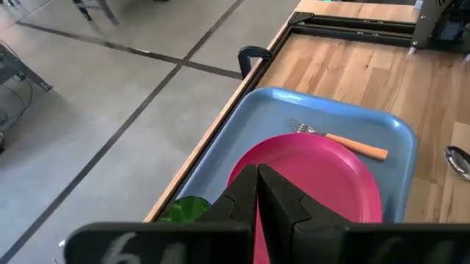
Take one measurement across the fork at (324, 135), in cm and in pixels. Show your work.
Real size ≈ 20.3 cm
Edges: (285, 122), (386, 156)
Size in the image = √((386 − 285)² + (156 − 122)²) = 107 px
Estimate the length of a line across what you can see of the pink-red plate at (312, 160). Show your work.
Real size ≈ 22.8 cm
Edges: (248, 151), (378, 191)
Size in the image = √((378 − 248)² + (191 − 151)²) = 136 px
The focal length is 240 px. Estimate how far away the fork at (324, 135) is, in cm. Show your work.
Depth = focal length × real size ÷ size in the image = 240 × 20.3 ÷ 107 = 45.5 cm
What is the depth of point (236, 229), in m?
0.035
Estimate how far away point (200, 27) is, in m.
2.606
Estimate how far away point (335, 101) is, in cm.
50.6
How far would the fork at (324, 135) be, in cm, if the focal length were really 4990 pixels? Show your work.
Depth = focal length × real size ÷ size in the image = 4990 × 20.3 ÷ 107 = 946.7 cm
